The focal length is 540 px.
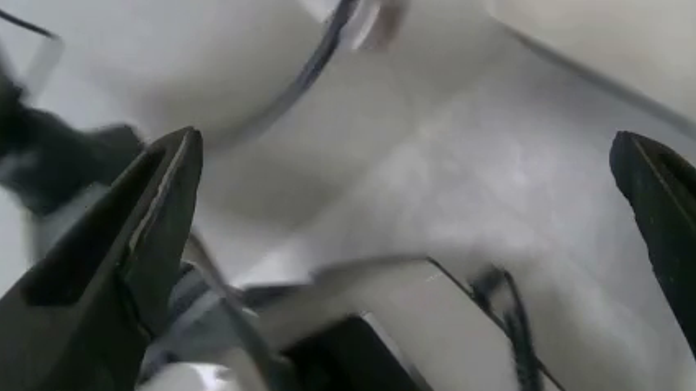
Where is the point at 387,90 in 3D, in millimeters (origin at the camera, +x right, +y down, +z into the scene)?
(70, -188, 951)

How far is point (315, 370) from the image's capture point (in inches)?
27.82

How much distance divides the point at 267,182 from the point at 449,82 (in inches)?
15.45

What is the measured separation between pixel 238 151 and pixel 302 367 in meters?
0.35

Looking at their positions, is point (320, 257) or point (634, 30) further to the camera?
point (320, 257)

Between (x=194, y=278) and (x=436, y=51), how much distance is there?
0.59 metres

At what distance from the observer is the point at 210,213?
3.025 ft

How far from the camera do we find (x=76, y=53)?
2.196ft

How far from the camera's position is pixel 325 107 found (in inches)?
35.49

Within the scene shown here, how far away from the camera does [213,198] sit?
2.975 feet

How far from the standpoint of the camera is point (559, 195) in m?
0.85

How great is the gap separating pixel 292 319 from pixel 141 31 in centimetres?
42.7

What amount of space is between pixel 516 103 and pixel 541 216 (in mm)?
247

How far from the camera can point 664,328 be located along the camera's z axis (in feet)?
2.28

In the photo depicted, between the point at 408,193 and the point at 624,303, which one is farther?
the point at 408,193

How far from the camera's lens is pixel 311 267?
99.2 cm

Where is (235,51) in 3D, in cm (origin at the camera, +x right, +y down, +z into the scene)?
(-16.2, -20.8, 76.7)

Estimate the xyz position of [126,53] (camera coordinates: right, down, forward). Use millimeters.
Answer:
(-287, -186, 697)

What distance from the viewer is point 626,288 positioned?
2.427 feet

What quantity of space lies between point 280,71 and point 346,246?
1.109 feet

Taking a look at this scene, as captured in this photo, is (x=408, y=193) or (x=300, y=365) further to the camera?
(x=408, y=193)
